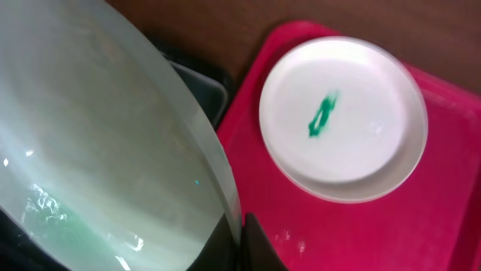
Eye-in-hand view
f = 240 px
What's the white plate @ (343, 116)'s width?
~19.1 centimetres
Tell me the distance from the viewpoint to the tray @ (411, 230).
~26.8 centimetres
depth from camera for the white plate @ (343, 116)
~29.1 centimetres
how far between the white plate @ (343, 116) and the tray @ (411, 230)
~14.7 centimetres
